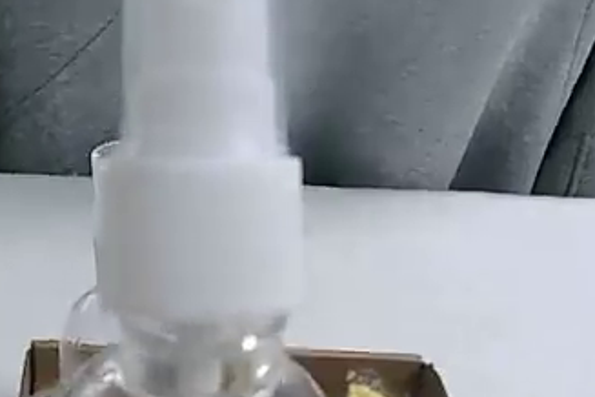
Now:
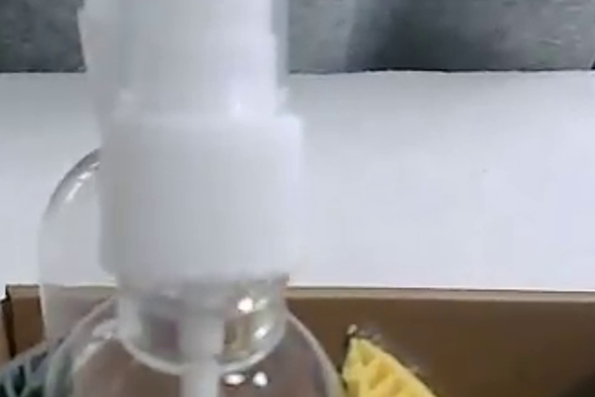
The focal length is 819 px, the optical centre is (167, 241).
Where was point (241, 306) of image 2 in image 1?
moved
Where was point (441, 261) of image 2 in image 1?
[319, 329]
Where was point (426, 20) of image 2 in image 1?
[331, 148]
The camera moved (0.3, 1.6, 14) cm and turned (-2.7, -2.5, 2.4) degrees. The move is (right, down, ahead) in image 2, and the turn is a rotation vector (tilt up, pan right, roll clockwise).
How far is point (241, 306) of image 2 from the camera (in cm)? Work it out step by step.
In image 1: it moved, so can't triangulate
Depth by eye ≈ 10.3 cm
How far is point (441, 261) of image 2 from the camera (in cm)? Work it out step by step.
In image 1: (319, 329)
Lens distortion: small
Corrected for the turn = (319, 329) rotated by (2.7, 2.5, -2.4) degrees = (358, 284)
Shift in x = 358 − 441 = -83 px
Pixels from centre = 358 − 167 = 191 px
Depth = (focal length × move right − pixels from centre × move ahead) ÷ shift = (819 × 0.3 − 191 × 14) ÷ (-83) = (245.7 − 2674) ÷ (-83) = -2428.3 ÷ (-83) = 29.3 cm
